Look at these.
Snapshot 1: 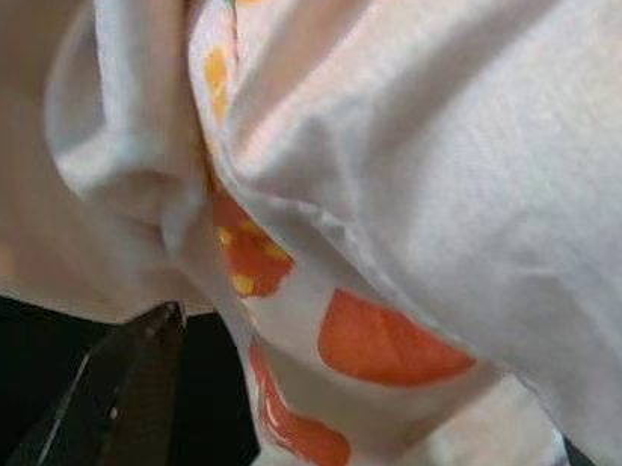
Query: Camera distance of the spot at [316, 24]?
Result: Roughly 65 mm.
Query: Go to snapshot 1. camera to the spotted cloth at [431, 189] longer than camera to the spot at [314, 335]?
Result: No.
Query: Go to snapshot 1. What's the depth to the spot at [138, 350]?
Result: Roughly 86 mm.
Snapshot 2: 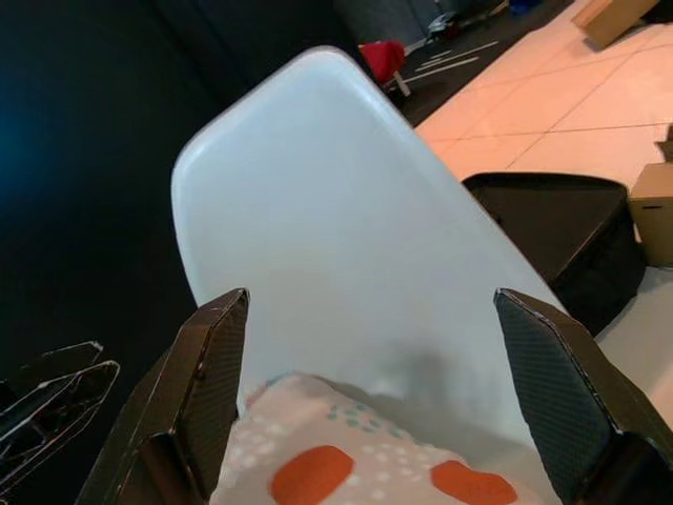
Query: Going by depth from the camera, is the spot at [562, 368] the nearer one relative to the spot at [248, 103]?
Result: Yes.
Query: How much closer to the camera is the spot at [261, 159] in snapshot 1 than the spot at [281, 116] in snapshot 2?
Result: 316 mm.
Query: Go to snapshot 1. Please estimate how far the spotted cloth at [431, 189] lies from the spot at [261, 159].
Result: Roughly 19 mm.
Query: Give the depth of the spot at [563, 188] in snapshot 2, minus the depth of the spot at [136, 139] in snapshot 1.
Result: 802 mm.
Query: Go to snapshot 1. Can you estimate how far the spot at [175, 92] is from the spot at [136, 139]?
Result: Roughly 9 mm.
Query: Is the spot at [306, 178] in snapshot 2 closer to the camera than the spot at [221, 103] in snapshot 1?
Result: No.
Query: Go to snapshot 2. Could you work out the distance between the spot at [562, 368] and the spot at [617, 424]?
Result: Roughly 15 mm.
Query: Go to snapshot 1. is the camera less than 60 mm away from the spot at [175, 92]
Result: No.
